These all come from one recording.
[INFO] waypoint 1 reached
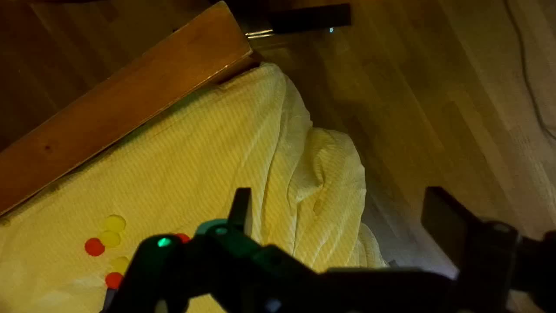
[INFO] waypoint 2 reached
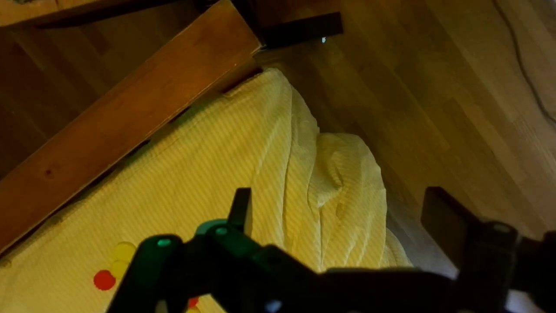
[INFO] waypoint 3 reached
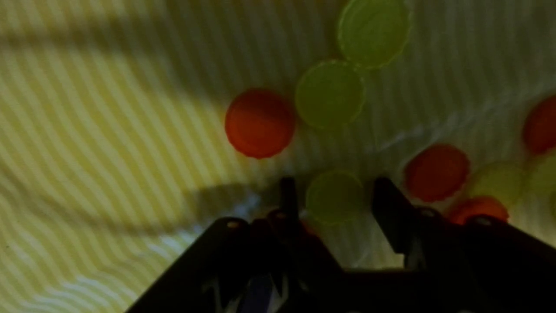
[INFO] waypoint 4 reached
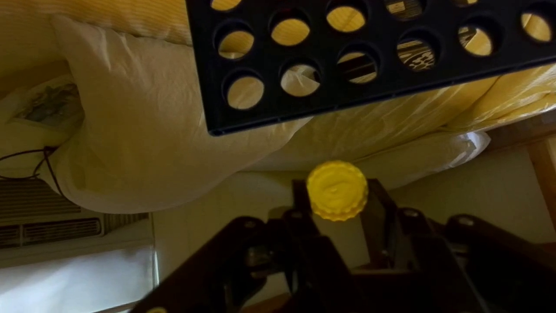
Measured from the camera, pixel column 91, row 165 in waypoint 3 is 0.15 meters away.
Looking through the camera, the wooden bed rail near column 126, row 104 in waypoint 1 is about 0.39 meters away.
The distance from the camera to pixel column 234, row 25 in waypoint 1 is 0.36 meters.
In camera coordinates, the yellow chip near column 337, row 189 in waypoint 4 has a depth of 0.15 meters.
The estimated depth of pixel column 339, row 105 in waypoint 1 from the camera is 1.29 meters.
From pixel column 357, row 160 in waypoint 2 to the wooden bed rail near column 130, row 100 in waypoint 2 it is 0.38 meters.
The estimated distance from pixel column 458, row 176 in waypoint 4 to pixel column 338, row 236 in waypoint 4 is 0.84 meters.
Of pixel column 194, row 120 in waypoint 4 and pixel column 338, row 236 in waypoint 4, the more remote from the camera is pixel column 338, row 236 in waypoint 4.
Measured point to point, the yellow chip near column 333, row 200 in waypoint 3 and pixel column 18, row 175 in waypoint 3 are 0.15 meters apart.
